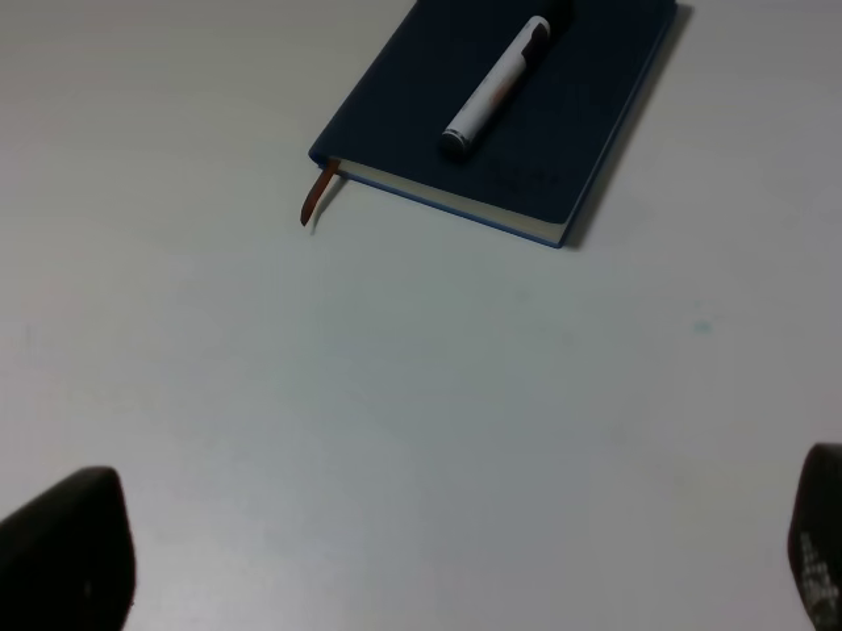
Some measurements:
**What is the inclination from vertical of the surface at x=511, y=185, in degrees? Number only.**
89

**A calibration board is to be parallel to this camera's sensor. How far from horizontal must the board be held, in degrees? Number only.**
32

